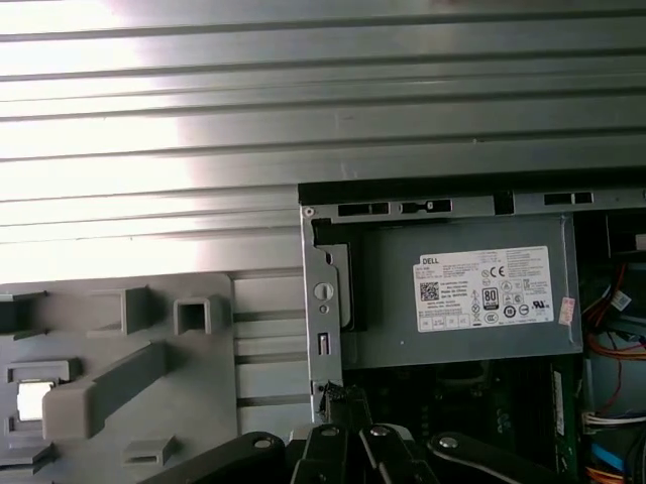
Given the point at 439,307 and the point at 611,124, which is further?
the point at 611,124

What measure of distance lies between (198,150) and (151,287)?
0.136m

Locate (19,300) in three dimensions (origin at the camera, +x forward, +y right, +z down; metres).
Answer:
(0.364, -0.281, 0.050)

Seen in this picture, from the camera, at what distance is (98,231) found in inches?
14.77

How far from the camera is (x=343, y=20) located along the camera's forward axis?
15.19 inches

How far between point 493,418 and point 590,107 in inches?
12.44

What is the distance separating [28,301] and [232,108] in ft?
0.859

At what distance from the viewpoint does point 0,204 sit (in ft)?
1.228

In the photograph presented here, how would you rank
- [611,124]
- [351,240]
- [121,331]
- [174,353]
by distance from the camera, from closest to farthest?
[351,240] < [121,331] < [174,353] < [611,124]

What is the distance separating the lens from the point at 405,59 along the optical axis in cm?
38.6

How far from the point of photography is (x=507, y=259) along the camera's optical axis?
223 mm

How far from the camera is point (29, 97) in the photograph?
1.239ft

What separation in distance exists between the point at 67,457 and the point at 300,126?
0.375 m

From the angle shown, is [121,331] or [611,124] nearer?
[121,331]

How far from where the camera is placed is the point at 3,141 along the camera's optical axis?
37.6 centimetres

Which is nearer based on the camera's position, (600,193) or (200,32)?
(600,193)

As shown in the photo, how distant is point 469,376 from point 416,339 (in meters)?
0.167

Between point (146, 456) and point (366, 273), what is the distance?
0.904 ft

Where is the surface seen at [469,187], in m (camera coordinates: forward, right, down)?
(0.213, 0.078, -0.032)

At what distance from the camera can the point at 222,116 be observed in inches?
14.99

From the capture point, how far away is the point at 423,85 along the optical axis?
38.6cm

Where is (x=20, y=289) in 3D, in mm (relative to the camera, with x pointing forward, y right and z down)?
(367, -282, 40)

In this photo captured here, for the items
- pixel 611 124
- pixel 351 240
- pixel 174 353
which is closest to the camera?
pixel 351 240
